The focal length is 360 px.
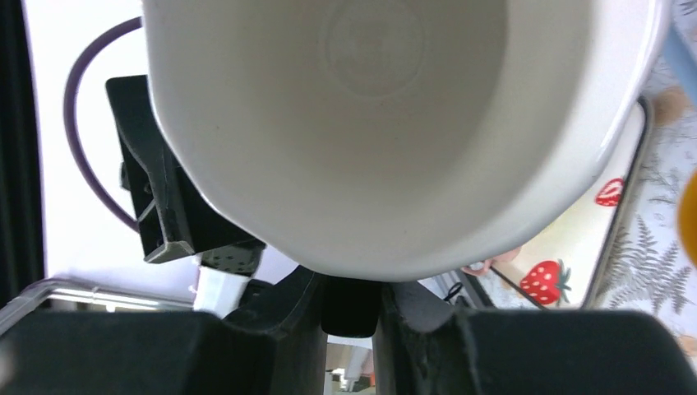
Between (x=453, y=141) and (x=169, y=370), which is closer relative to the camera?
(x=169, y=370)

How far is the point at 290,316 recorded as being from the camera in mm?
70

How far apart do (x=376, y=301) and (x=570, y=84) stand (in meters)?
0.076

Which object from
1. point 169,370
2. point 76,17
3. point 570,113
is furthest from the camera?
point 76,17

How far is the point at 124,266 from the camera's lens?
33.39 inches

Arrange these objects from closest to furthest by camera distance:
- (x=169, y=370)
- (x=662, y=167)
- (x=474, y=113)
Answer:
(x=169, y=370)
(x=474, y=113)
(x=662, y=167)

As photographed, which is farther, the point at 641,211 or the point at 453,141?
the point at 641,211

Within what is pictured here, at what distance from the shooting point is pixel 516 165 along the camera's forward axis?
0.282 feet

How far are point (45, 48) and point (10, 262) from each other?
205.2 centimetres

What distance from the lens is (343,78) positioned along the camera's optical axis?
0.378ft

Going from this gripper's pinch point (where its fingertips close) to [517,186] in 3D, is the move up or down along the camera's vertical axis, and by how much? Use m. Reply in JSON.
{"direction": "up", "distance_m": 0.022}

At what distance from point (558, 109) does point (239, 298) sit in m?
0.431

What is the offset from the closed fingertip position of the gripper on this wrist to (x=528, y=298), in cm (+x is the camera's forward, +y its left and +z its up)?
(32.1, -23.5, -11.0)

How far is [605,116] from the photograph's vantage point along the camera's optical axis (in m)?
0.073

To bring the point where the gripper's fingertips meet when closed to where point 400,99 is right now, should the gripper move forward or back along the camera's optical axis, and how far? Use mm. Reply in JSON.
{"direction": "back", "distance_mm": 36}

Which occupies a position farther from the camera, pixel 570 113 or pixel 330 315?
pixel 330 315

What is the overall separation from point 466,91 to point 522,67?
1.6 centimetres

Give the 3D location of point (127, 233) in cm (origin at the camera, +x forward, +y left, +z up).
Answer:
(82.0, 52.1, -7.4)

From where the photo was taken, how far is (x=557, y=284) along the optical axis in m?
0.438

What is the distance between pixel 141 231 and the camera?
0.595 ft

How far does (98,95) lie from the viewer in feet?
2.180

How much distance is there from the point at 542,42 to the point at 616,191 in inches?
14.82

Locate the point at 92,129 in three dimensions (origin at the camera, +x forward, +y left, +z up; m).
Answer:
(0.682, 0.503, 0.139)

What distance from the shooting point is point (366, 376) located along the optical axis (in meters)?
1.110

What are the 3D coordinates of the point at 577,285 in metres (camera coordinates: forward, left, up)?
(0.406, -0.260, -0.096)

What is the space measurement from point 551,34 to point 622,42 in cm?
1.6

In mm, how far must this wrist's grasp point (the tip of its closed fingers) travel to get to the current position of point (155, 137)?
107
